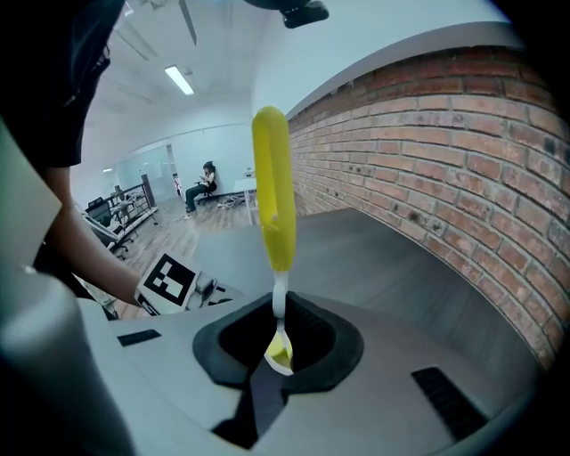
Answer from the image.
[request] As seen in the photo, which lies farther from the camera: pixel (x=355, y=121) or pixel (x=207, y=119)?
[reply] I think pixel (x=207, y=119).
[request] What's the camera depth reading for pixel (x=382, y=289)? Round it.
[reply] Around 11 inches.
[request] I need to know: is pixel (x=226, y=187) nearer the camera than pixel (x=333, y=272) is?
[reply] no
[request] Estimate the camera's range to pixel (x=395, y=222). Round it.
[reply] Its depth is about 19 inches.
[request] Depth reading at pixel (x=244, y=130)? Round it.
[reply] It's 120 inches away.
